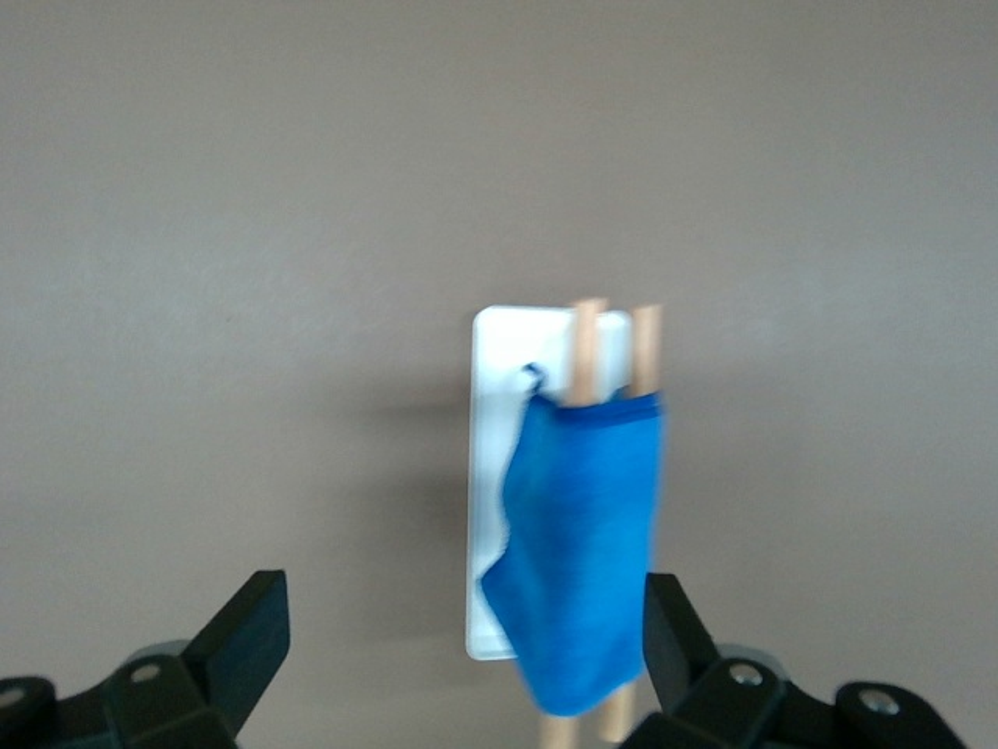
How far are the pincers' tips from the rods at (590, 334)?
6.2 in.

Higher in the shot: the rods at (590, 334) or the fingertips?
The rods at (590, 334).

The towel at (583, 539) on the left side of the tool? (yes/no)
No.

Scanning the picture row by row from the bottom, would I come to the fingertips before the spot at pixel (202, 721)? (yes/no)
No.

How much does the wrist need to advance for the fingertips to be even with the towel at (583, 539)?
5.2 in.

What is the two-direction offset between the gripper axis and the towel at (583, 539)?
Right: 1.9 in; down: 1.1 in.

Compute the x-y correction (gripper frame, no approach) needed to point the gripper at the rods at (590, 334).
Right: 2.0 in; up: 2.9 in.

